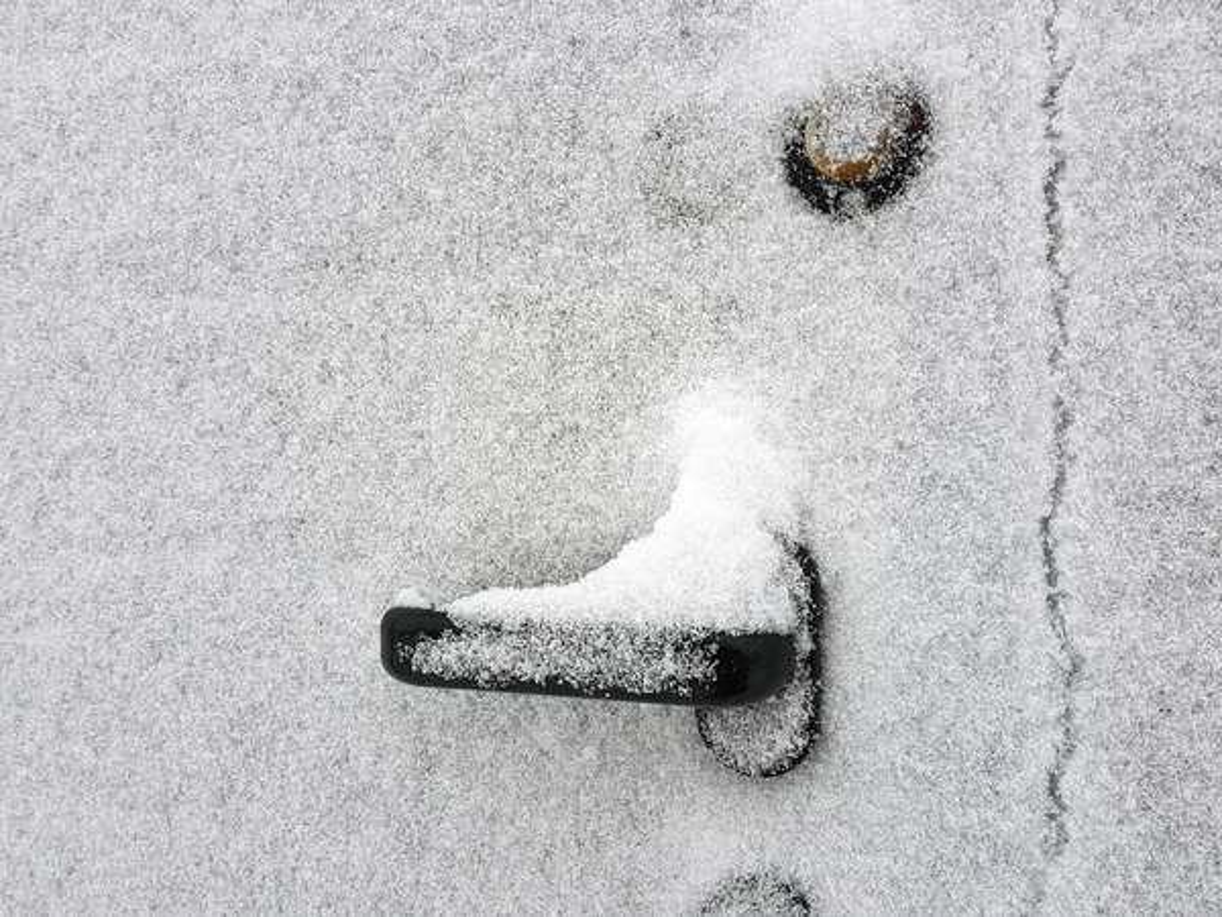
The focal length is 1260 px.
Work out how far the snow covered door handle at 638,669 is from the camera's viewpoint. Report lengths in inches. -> 13.8
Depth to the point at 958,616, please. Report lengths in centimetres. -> 36.7
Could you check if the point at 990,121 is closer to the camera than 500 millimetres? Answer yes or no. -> Yes.
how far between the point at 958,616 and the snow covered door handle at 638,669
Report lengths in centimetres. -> 9.6
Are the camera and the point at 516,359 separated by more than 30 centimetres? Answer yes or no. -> Yes.
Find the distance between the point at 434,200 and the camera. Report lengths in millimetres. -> 399
